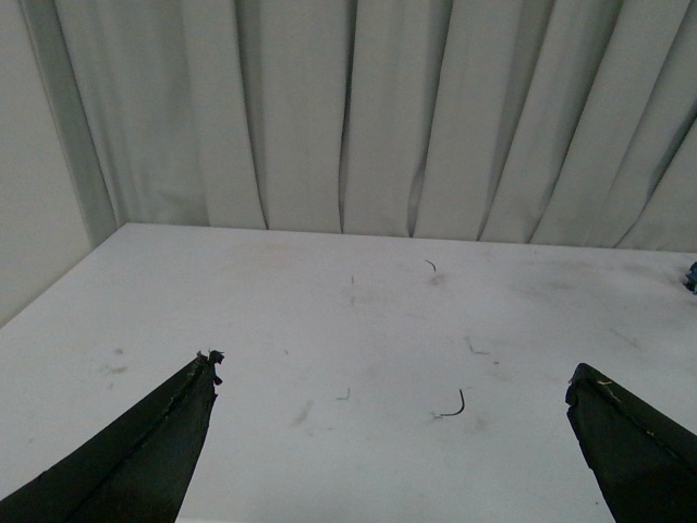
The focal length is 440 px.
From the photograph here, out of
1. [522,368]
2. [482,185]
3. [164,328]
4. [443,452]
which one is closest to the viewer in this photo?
[443,452]

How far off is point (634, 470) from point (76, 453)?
0.097 meters

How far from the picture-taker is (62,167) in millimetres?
585

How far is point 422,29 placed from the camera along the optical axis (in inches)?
20.56

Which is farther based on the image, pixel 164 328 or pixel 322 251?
pixel 322 251

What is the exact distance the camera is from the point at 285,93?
1.894ft

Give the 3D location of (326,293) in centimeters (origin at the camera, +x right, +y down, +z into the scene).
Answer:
(-3.1, 3.5, 57.3)

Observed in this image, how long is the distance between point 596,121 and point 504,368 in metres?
0.355

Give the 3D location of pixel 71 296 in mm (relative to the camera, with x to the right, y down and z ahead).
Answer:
(-357, 38, 552)

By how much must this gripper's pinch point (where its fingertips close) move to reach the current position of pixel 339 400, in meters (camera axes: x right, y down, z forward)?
(-0.019, 0.108, 0.319)

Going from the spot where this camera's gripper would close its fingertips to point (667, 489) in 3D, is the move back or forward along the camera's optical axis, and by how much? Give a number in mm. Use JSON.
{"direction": "back", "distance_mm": 29}

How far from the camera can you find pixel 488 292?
58.9 centimetres

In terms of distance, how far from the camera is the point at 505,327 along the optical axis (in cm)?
52.7

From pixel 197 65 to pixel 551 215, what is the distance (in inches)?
21.70

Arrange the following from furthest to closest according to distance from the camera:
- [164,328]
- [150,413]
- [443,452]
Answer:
[164,328]
[443,452]
[150,413]

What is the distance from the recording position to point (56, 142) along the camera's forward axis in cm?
56.8

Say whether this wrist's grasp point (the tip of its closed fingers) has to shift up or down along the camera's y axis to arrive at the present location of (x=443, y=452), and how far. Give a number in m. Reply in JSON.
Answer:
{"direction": "down", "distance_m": 0.140}

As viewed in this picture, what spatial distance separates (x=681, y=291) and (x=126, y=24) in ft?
2.708

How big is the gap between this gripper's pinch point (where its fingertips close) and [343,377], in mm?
359

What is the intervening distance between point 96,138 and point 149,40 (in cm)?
17.5

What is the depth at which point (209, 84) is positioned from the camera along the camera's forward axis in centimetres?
56.8

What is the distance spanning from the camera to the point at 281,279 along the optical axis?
0.600m

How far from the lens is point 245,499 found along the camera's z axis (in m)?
0.333

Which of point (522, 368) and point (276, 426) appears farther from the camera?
point (522, 368)

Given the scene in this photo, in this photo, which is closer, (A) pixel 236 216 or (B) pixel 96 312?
(B) pixel 96 312

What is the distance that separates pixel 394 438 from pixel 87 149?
1.930ft

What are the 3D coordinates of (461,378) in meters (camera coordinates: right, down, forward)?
(0.116, 0.116, 0.452)
